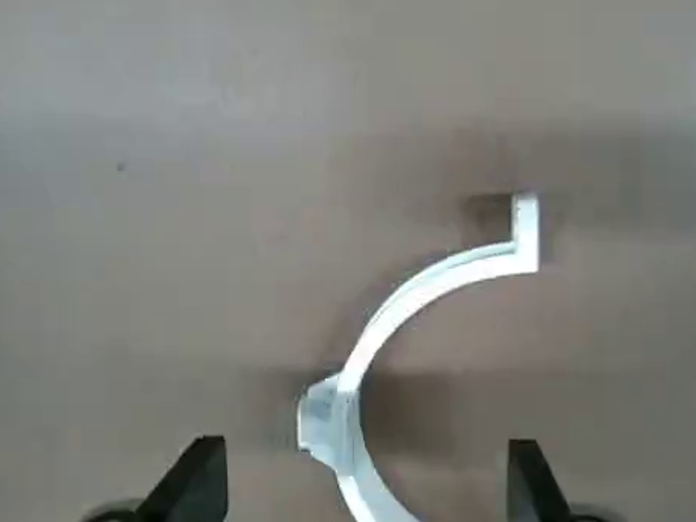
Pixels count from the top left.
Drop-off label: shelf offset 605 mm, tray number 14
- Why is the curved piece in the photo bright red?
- The curved piece isn't red; it is white.
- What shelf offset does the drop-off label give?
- The label gives a shelf offset of 605 mm.
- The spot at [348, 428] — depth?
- 188 millimeters, roughly.
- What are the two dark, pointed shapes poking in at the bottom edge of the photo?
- The gripper's fingers
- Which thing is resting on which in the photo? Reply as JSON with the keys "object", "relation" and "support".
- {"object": "curved part", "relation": "on", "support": "plain brownish-grey surface"}
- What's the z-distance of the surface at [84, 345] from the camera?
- It's about 206 millimeters away.
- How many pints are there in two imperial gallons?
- There are 16 pints in two imperial gallons.
